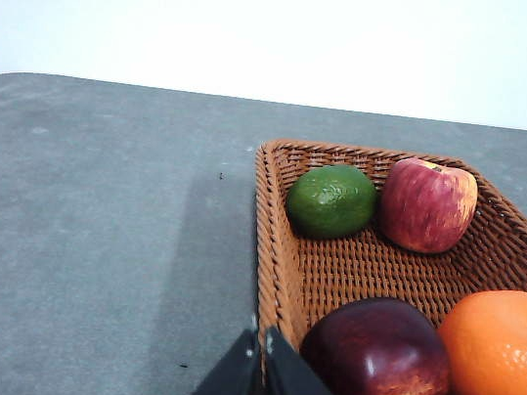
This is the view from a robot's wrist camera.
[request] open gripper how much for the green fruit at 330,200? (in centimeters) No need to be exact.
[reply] Maybe 7 cm.
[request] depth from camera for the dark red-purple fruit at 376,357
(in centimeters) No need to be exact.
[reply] The camera is 19 cm from the dark red-purple fruit at 376,357.
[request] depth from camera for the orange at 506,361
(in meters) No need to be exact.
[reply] About 0.20 m.
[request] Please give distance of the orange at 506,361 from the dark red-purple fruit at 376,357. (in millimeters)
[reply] The distance is about 64 mm.
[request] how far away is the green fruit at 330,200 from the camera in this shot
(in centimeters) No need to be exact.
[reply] The depth is 33 cm.
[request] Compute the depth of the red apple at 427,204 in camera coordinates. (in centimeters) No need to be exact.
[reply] It's 33 cm away.
